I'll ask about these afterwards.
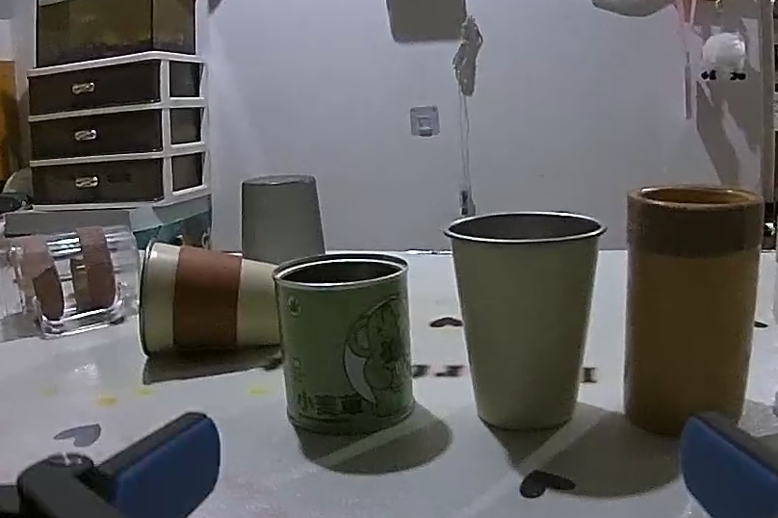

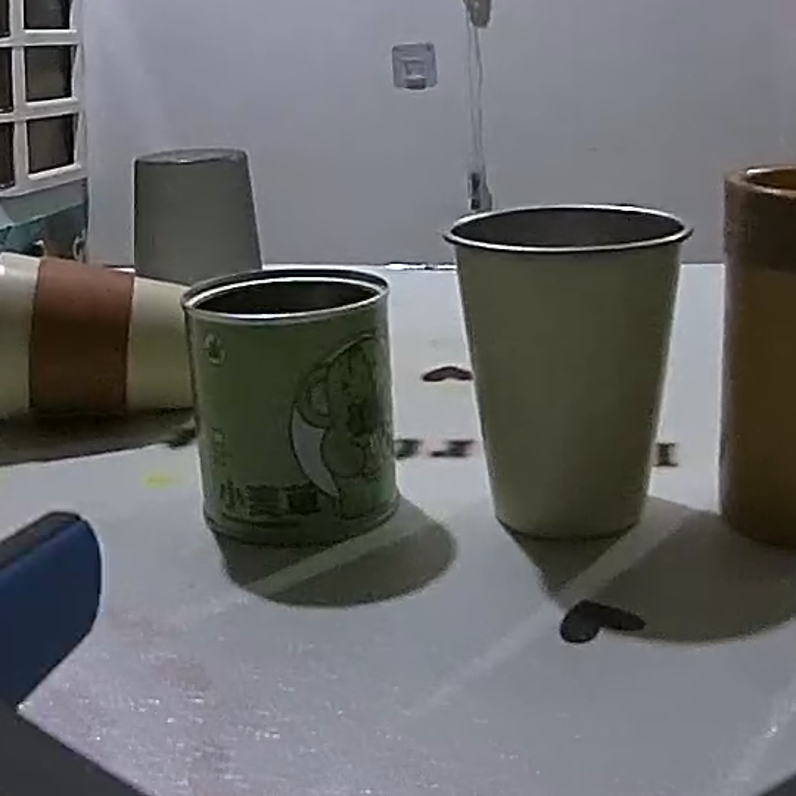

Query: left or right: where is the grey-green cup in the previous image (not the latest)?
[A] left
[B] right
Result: B
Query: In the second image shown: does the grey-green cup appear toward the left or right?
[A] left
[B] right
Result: B
